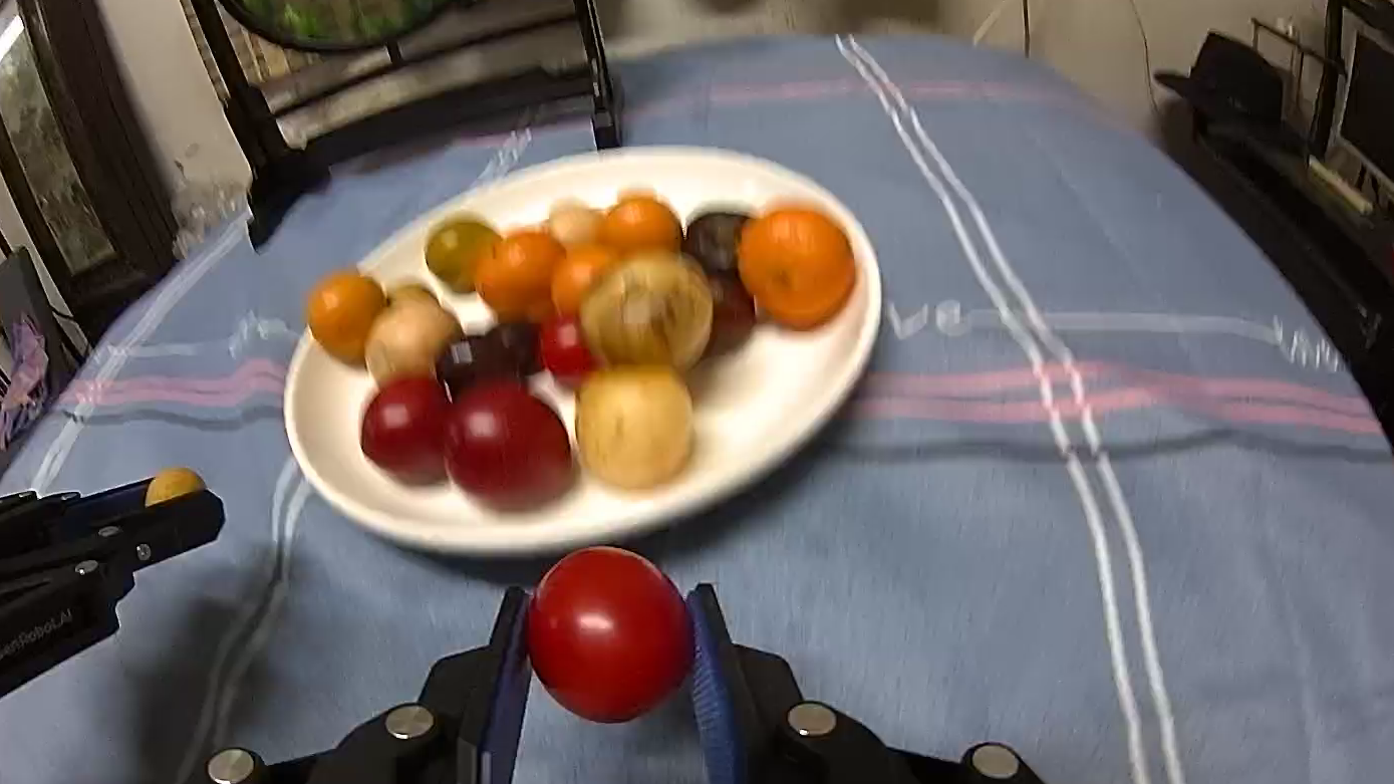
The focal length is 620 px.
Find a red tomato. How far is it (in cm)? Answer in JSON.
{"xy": [607, 624], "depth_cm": 10.4}
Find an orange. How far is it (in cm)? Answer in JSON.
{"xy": [797, 262], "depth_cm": 21.1}
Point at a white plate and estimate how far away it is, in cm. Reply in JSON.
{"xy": [763, 398], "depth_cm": 21.8}
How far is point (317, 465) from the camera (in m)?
0.21
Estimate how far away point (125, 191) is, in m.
1.08
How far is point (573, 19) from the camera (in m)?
0.41
